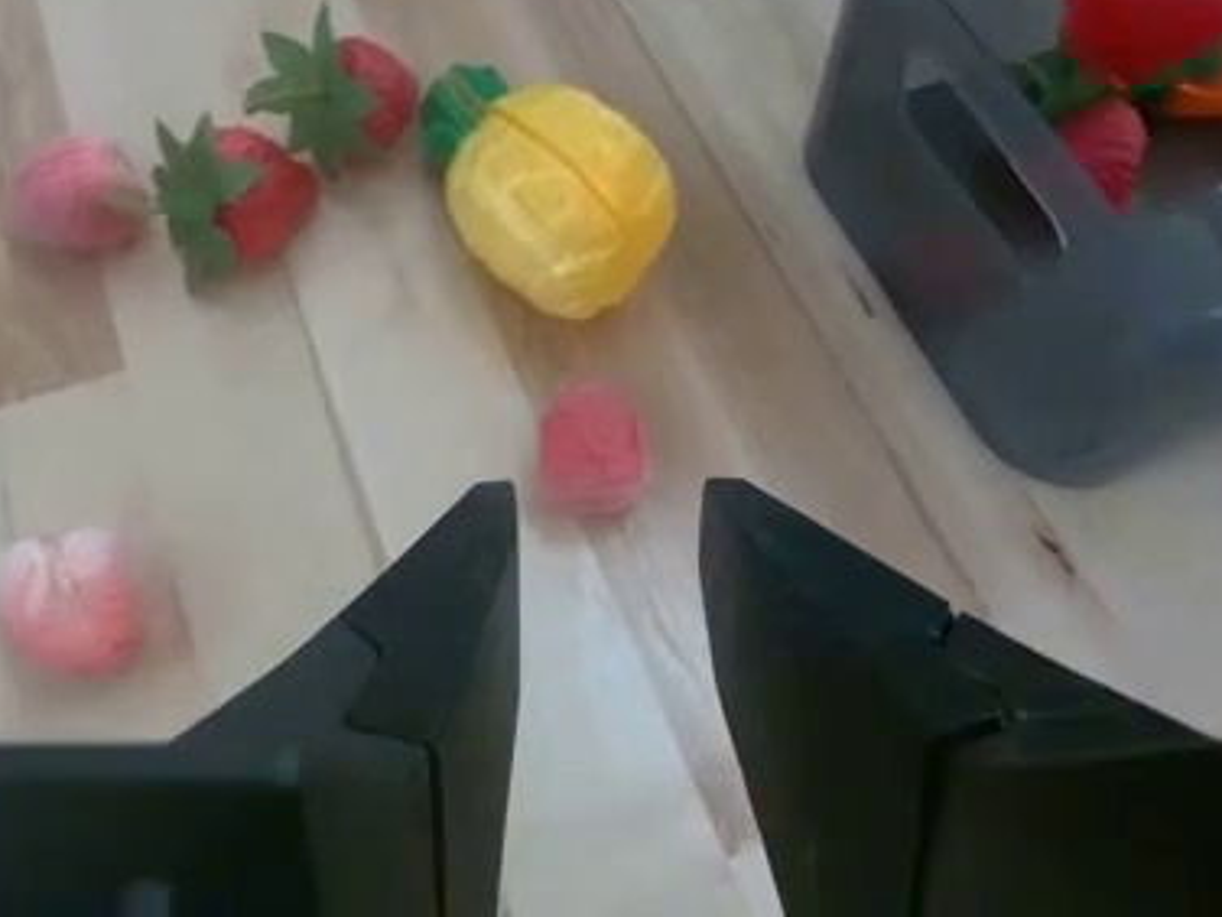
Let's figure out how wide the fruit located at (554, 170) is. [centimetres]
Answer: My estimate is 4.6 centimetres.
The fruit located at (554, 170) — depth? [centimetres]
Answer: Roughly 23.6 centimetres.
Now find how far the fruit located at (554, 170) is from the red strawberry located at (1103, 131). [centimetres]
Answer: It's about 15.2 centimetres.
